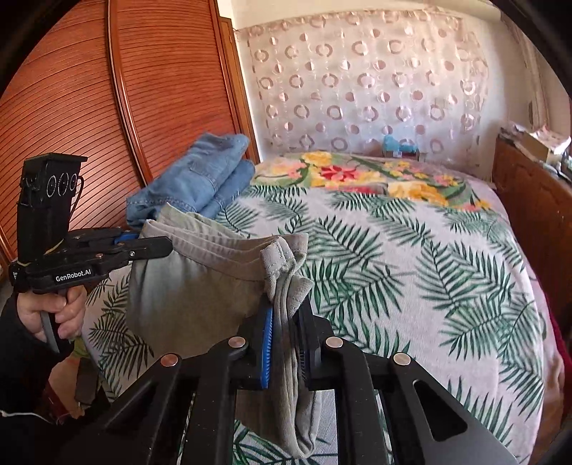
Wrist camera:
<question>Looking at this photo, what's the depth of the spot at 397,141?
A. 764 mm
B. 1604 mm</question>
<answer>B</answer>
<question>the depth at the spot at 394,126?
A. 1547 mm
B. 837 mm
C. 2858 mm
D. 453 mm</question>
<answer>A</answer>
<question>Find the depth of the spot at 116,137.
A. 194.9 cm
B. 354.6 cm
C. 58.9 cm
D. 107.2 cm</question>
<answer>C</answer>
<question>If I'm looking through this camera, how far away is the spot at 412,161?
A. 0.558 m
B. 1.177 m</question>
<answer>B</answer>
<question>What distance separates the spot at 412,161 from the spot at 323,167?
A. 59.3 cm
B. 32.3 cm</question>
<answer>A</answer>
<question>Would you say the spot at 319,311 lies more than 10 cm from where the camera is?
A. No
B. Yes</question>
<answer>B</answer>
